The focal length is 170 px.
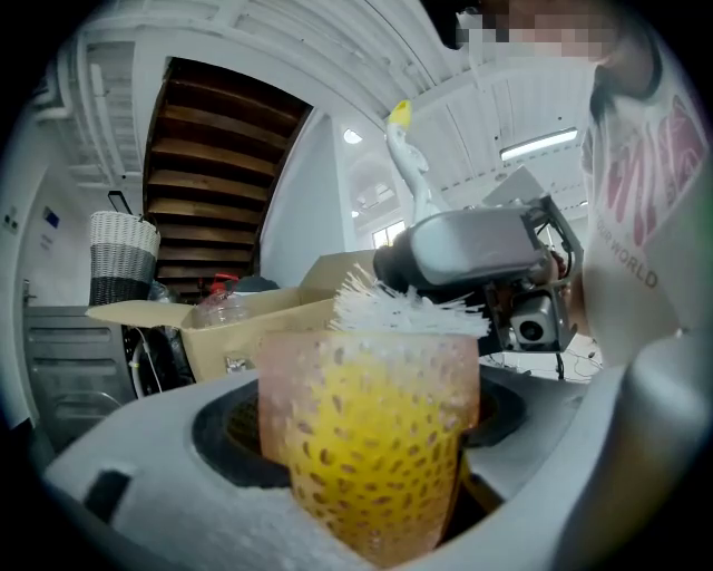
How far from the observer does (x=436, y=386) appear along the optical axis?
4.9 centimetres

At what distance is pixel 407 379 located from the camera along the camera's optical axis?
50mm

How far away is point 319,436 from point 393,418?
0.03 m

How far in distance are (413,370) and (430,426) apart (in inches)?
0.85

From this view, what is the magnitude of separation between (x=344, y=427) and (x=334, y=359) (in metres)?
0.02

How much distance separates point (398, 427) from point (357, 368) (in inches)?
0.97

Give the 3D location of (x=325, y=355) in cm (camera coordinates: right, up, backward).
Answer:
(-1.2, -2.4, -5.3)

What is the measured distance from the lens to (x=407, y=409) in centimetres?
4.6

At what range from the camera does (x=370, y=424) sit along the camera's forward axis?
1.74 inches

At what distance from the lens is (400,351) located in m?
0.05

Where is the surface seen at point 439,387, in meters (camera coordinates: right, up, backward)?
(0.027, -0.036, -0.049)

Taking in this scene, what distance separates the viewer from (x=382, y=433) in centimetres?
4.3

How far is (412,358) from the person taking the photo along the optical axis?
53 mm

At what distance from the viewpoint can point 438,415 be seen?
4.6 centimetres

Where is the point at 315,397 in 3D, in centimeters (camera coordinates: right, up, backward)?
(-1.5, -3.8, -4.8)

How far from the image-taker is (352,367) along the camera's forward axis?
2.02 inches
